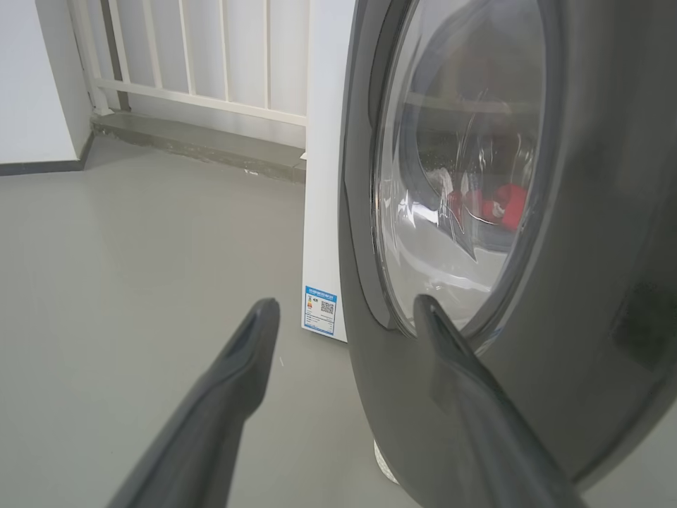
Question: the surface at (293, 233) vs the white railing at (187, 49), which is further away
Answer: white railing at (187, 49)

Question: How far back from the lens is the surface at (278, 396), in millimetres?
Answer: 583

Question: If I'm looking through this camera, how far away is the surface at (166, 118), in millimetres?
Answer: 1524

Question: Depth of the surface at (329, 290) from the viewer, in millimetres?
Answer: 639

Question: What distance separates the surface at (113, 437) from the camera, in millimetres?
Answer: 485

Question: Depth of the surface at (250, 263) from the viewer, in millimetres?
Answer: 879

